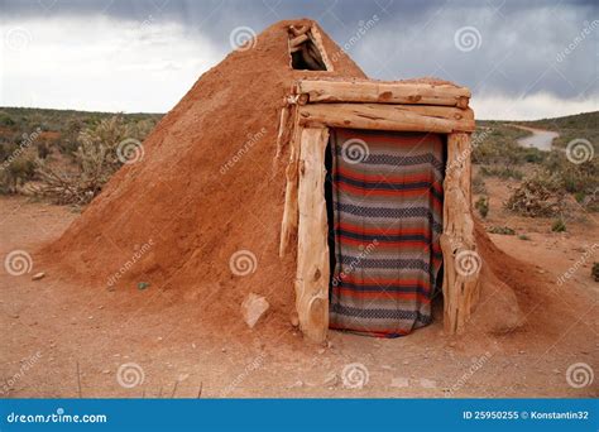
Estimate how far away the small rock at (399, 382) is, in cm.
482.0
